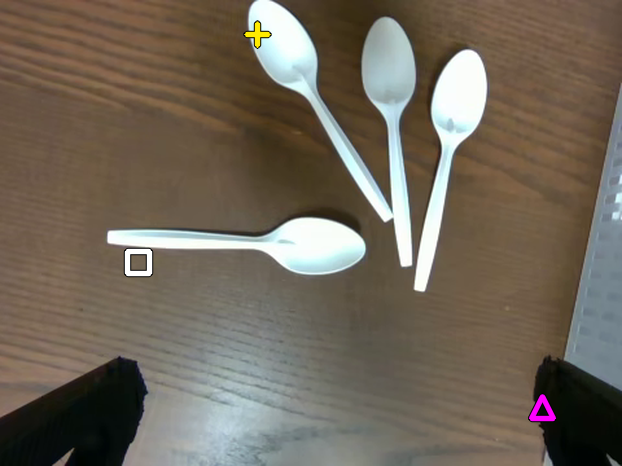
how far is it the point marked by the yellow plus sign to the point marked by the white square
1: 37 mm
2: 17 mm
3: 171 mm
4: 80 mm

3

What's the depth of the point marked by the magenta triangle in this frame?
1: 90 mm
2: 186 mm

1

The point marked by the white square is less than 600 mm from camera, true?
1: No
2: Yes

2

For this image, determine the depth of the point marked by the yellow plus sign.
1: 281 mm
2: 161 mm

1

